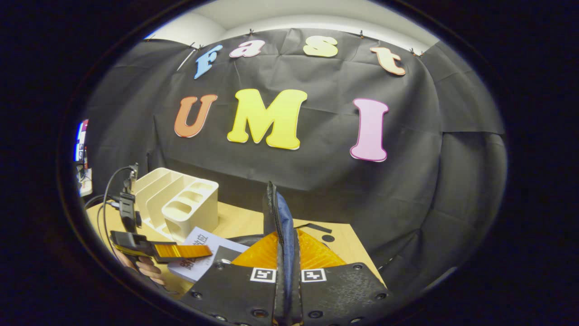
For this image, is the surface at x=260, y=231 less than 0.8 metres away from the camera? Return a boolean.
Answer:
true
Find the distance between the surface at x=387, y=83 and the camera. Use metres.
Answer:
0.434
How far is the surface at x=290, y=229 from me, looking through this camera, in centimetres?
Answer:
12.9
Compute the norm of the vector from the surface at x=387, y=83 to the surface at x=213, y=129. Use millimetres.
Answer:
899
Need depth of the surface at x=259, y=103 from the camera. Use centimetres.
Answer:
59.4
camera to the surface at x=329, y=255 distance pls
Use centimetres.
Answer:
9.0
